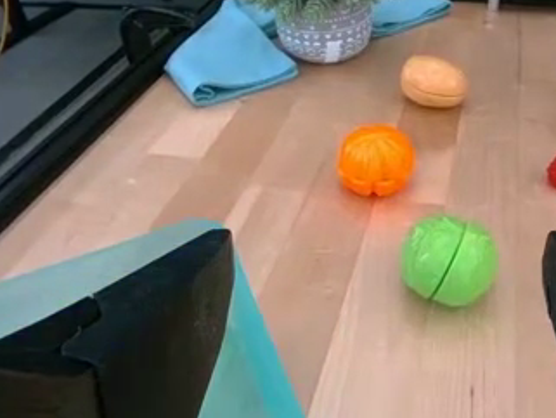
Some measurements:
Check whether the width of the green ball located at 449,252 is under 10 cm.
Answer:
yep
How far off is the green ball located at 449,252 from whoever took this picture? Use a full sentence.
Answer:
Along the camera's viewing axis, the green ball located at 449,252 is 28.7 cm out.
